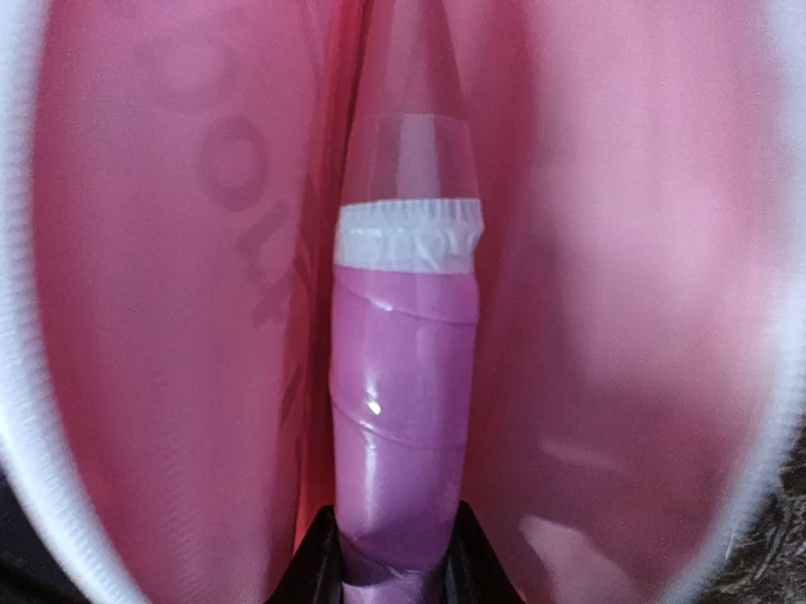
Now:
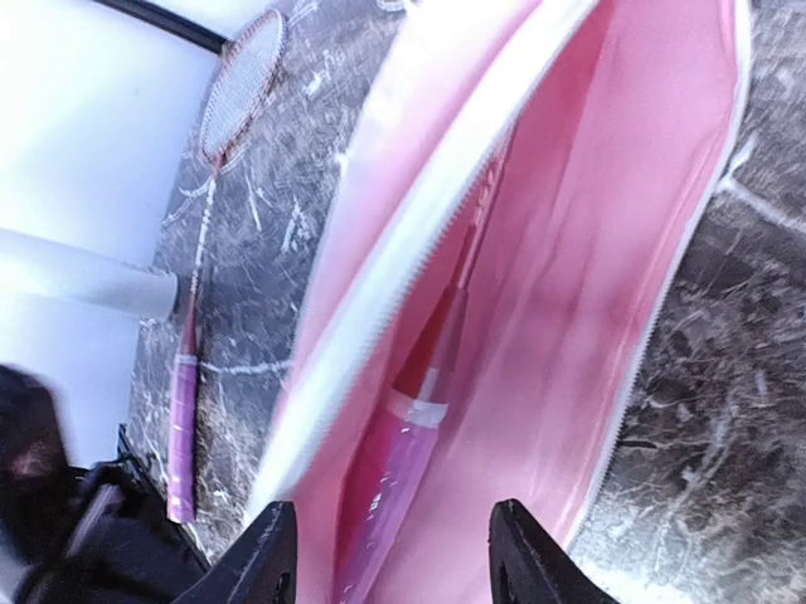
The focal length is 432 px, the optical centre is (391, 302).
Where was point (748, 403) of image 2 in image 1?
out of view
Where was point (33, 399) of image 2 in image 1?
on the gripper
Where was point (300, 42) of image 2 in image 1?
out of view
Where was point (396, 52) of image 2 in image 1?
out of view
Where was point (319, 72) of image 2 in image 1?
out of view
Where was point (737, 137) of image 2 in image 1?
out of view
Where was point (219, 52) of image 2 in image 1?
out of view
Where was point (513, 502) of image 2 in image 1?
on the gripper
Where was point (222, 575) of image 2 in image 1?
on the gripper
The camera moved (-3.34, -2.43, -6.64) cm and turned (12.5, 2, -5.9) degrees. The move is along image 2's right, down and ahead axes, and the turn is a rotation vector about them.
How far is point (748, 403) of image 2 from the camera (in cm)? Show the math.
Match in image 1: out of view, so can't triangulate
Estimated depth ≈ 11.0 cm
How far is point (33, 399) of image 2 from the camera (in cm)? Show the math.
Match in image 1: it moves with the camera, so can't triangulate
Estimated depth ≈ 6.9 cm
